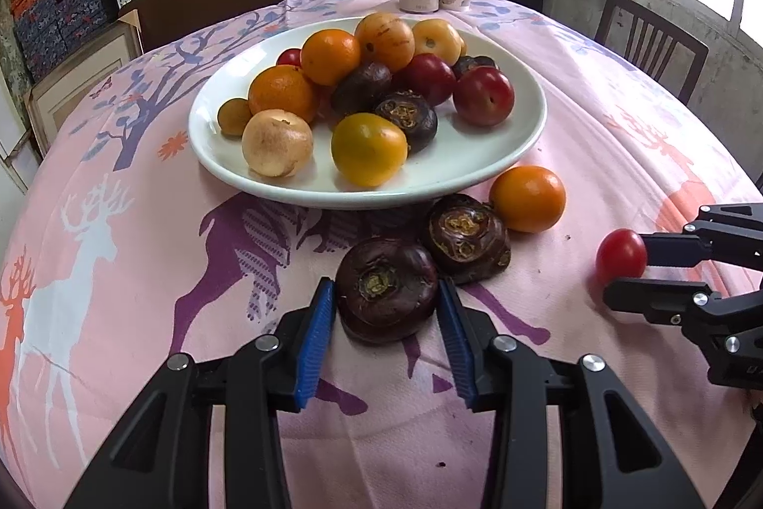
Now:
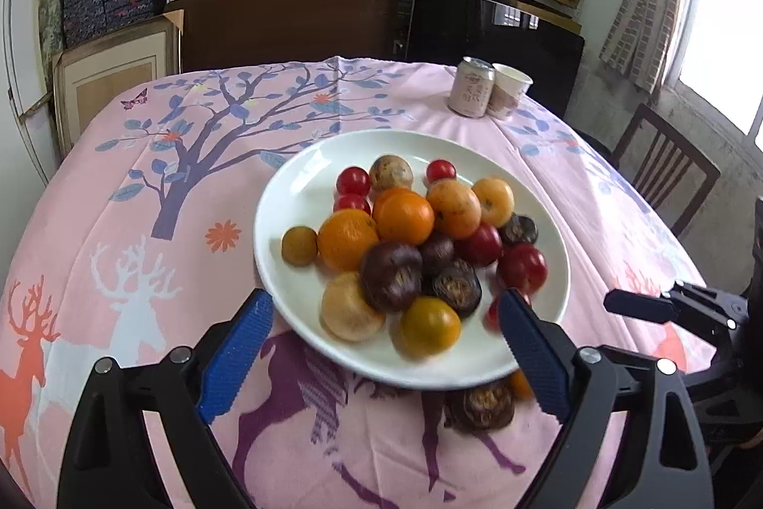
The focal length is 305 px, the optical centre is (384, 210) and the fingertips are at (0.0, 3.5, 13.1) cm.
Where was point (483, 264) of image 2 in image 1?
[439, 100]
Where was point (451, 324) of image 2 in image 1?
[392, 136]
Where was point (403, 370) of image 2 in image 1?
[340, 197]
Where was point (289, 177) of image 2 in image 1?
[228, 70]
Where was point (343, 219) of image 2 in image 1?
[268, 73]
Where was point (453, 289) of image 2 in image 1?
[397, 113]
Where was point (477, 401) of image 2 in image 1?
[449, 228]
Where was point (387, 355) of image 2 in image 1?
[325, 189]
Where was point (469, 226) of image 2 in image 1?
[401, 45]
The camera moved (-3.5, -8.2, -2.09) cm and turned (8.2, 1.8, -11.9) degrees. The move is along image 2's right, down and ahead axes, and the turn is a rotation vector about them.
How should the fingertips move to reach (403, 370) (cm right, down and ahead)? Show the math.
Same point in image 1: (340, 197)
Lens distortion: too large to triangulate
Depth ≈ 15.8 cm
Right of the camera ≈ 1.1 cm
Down from the camera ≈ 9.2 cm
From the fingertips = (right, down, depth) − fingertips = (1.1, 9.2, 15.8) − (0.0, 3.5, 13.1) = (1.1, 5.7, 2.7) cm
Between the fingers? no
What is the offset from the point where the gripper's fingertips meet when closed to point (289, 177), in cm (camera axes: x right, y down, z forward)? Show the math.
Same point in image 1: (228, 70)
Lens distortion: too large to triangulate
Depth ≈ 24.9 cm
Right of the camera ≈ -8.0 cm
Down from the camera ≈ -2.8 cm
From the fingertips = (right, down, depth) − fingertips = (-8.0, -2.8, 24.9) − (0.0, 3.5, 13.1) = (-8.0, -6.3, 11.8) cm
Between the fingers? no
